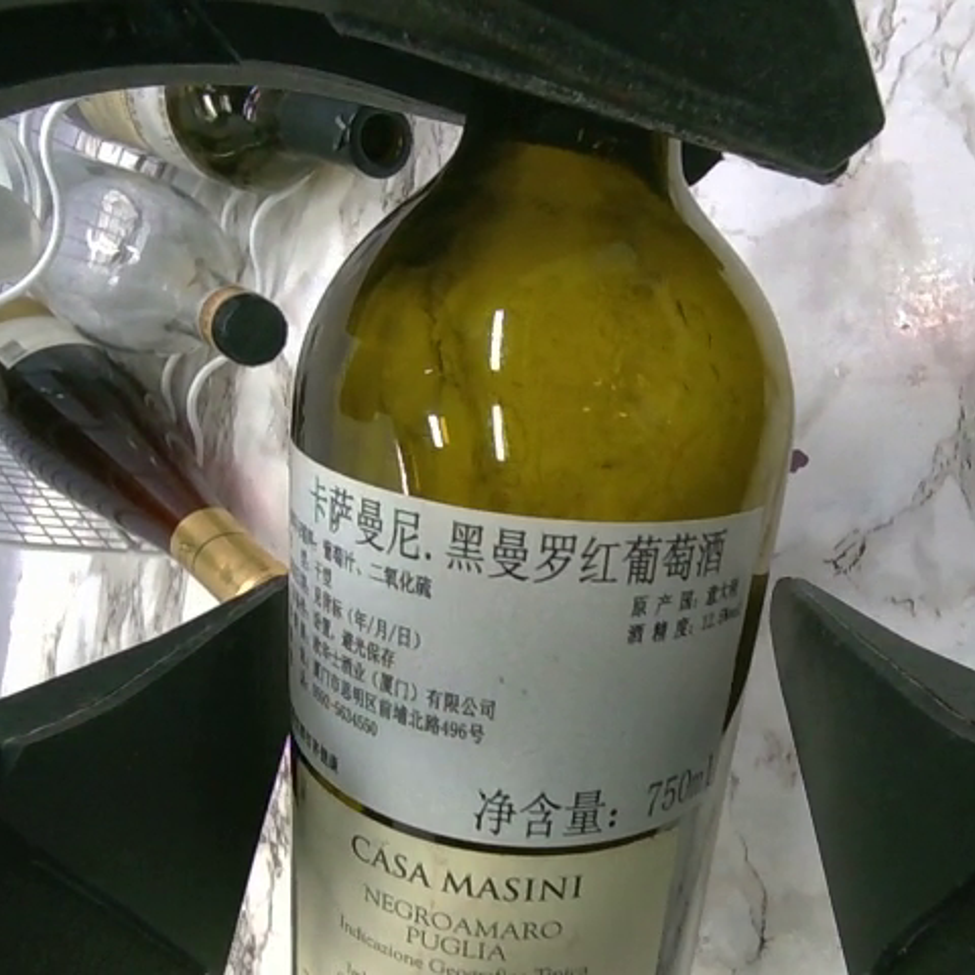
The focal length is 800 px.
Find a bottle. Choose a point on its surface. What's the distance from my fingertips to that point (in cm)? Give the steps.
Where the fingertips would meet: pixel (539, 598), depth ≈ 14.9 cm
Bottle: pixel (543, 395), depth ≈ 9.2 cm
Ahead = object depth - fingertip depth = 9.2 - 14.9 = -5.7 cm
Right of the fingertips ≈ 0.3 cm
Down from the fingertips ≈ -3.1 cm
Distance = √(ahead² + right² + down²) = √((-5.7)² + 0.3² + (-3.1)²) = 6.5 cm
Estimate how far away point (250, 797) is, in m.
0.121
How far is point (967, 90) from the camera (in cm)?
22.6
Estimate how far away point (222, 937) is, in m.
0.112
